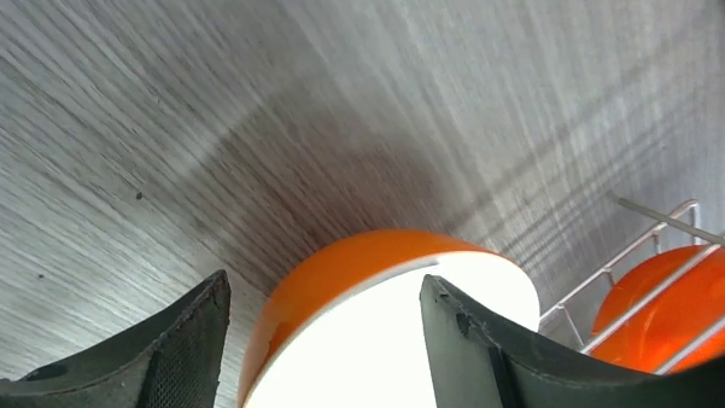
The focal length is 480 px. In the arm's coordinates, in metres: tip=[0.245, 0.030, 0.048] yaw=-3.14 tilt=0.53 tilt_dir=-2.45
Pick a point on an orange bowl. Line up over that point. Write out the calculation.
Orange bowl: at (316, 280)
Going straight down, the gripper lands at: (329, 280)
Offset right in the image: about -0.004 m
Offset up in the image: about 0.002 m
Image right, in the arm's axes = (cos(yaw), sin(yaw)) = (cos(-3.14), sin(-3.14)) = (-1.000, -0.002)
Image up, in the arm's axes = (-sin(yaw), cos(yaw)) = (0.002, -1.000)
Move = offset right * image right + offset up * image up = -0.004 * (-1.000, -0.002) + 0.002 * (0.002, -1.000) = (0.004, -0.002) m
Goal = tip + move = (0.245, 0.030) + (0.004, -0.002) = (0.249, 0.028) m
Distance to move = sqrt(0.004^2 + (-0.002)^2) = 0.004 m
Lined up before moving (within 0.02 m)? 0.004 < 0.02, so yes
